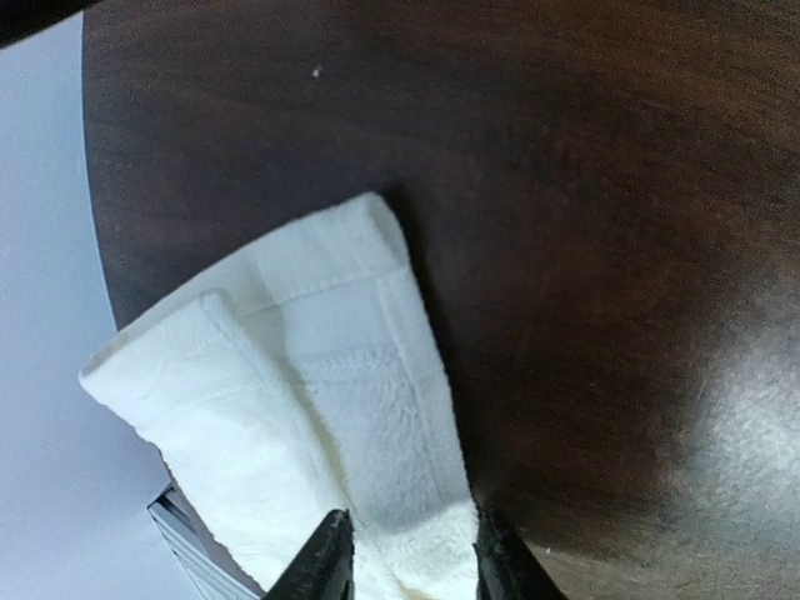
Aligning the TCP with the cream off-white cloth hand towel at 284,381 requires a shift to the left.
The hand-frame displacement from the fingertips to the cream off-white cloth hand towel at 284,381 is 3.0 cm to the left, 3.5 cm up and 1.3 cm forward.
